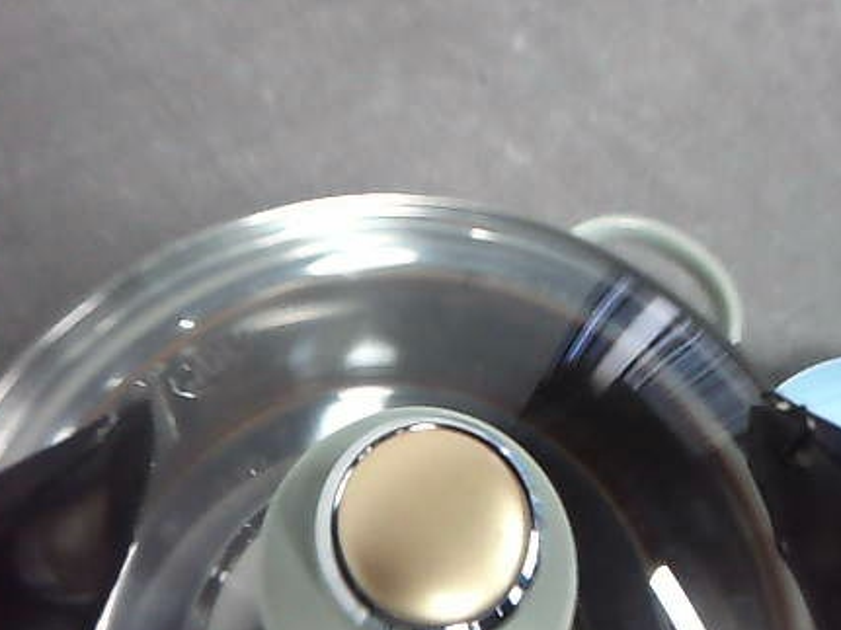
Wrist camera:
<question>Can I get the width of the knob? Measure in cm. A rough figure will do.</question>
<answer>4</answer>
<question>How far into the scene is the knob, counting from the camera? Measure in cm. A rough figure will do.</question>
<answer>18</answer>
